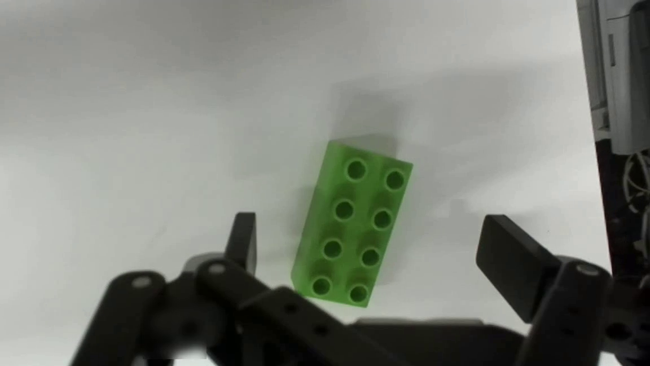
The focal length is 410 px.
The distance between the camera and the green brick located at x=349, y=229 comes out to 18.0 centimeters.
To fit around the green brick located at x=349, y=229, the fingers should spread 3.8 centimeters.
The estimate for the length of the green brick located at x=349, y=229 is 6.8 centimeters.
